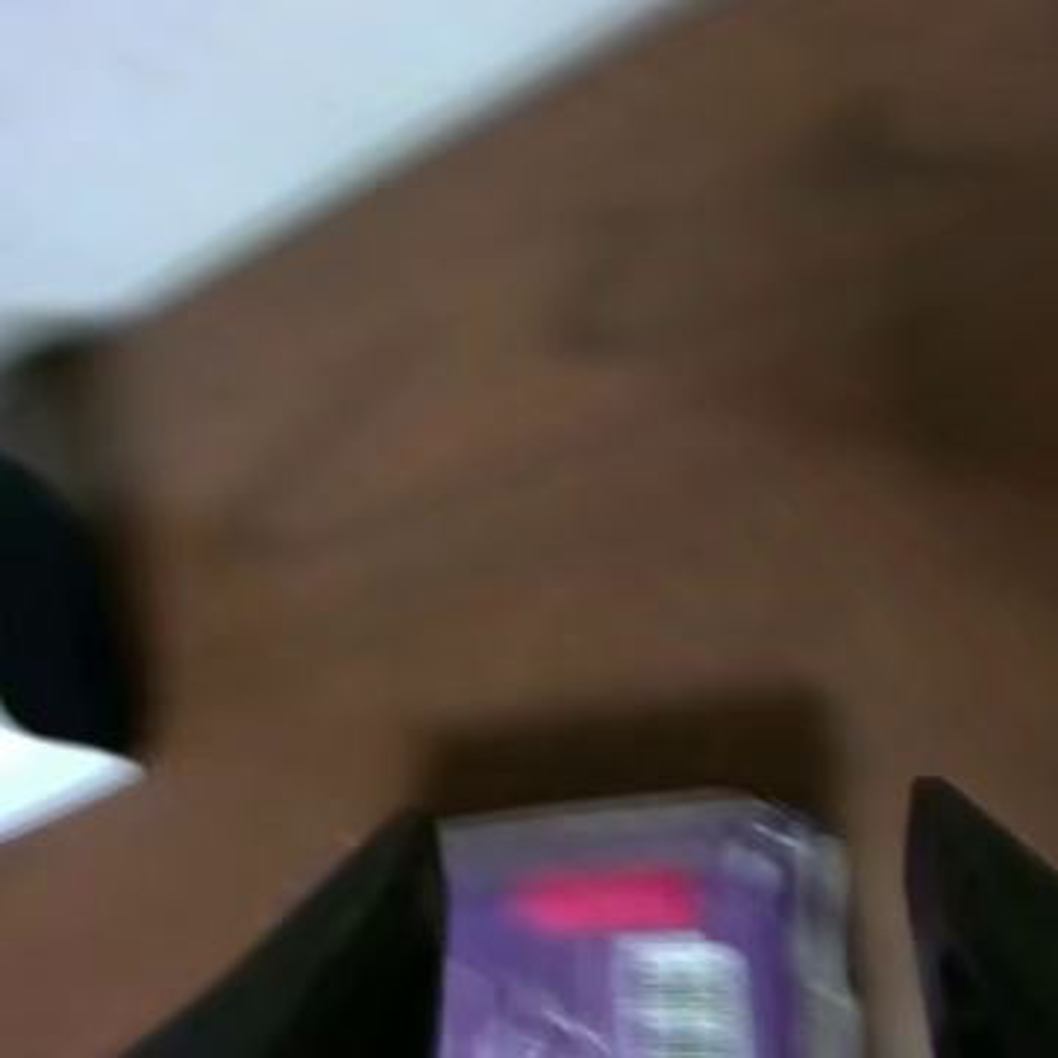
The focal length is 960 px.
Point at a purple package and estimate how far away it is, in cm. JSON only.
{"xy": [648, 912], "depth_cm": 19.1}
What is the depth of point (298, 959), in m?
0.07
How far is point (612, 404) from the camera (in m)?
0.28
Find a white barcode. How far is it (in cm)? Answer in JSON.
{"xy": [680, 983], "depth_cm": 18.7}
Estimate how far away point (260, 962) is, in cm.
6.5
